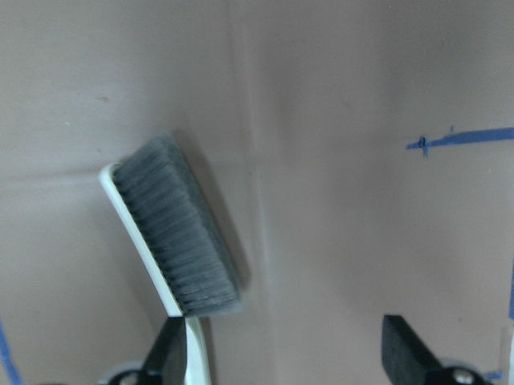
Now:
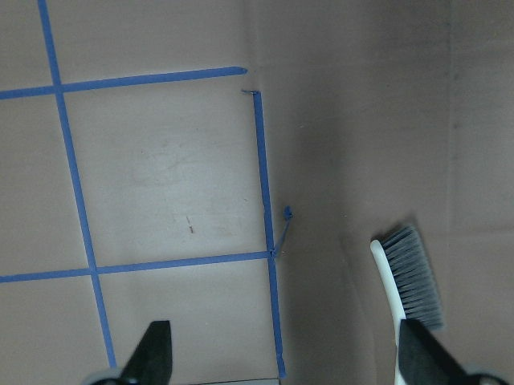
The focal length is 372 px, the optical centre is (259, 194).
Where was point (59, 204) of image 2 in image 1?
out of view
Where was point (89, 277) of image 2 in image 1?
out of view
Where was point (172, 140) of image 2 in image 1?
out of view
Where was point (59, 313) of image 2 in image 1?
out of view
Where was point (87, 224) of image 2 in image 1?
out of view
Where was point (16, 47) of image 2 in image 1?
out of view
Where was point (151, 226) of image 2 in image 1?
out of view
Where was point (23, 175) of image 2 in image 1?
out of view
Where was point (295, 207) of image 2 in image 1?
hidden
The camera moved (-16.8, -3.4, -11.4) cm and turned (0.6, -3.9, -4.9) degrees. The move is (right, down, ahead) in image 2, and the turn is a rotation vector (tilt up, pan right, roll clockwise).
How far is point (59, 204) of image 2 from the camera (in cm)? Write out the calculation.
Same point in image 1: out of view, so can't triangulate
Depth by eye ~ 48.6 cm
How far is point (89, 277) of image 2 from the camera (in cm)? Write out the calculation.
Same point in image 1: out of view, so can't triangulate
Depth by eye ~ 50.7 cm
